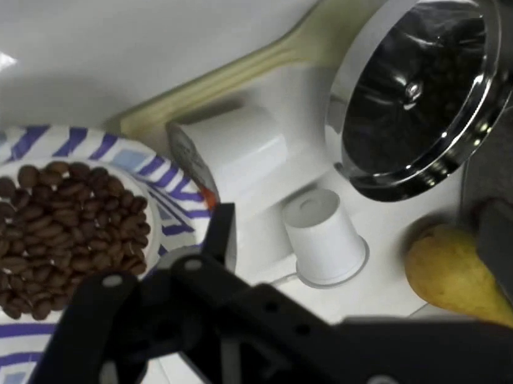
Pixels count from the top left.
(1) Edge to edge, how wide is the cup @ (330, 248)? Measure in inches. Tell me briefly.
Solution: The estimated width of the cup @ (330, 248) is 1.5 in.
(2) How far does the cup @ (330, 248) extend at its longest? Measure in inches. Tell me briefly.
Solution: The estimated length of the cup @ (330, 248) is 2.4 in.
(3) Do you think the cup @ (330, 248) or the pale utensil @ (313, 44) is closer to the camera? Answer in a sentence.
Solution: For the cup @ (330, 248) versus the pale utensil @ (313, 44), closer to the camera is the pale utensil.
